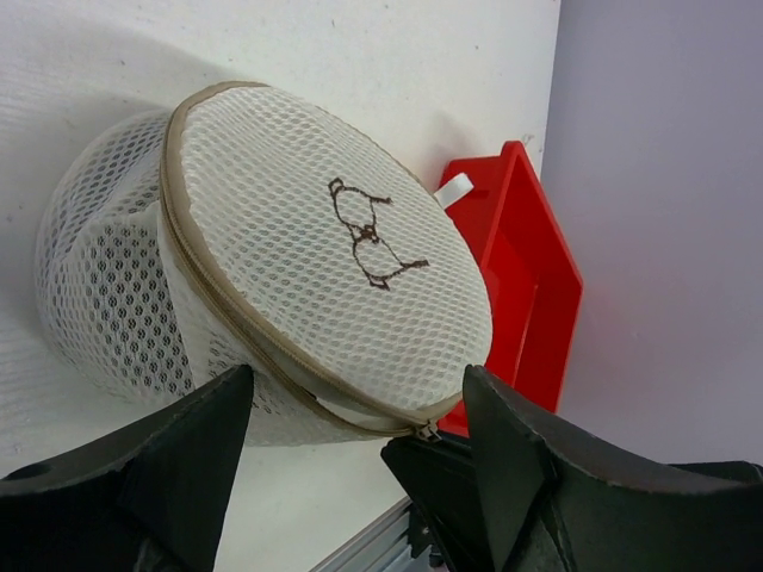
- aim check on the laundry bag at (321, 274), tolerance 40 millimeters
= yes
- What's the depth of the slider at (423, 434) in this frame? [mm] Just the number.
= 168
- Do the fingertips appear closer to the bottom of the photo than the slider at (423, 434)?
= no
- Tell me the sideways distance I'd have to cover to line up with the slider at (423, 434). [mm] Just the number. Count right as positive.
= 21
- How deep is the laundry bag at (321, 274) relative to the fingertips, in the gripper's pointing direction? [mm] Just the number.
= 35
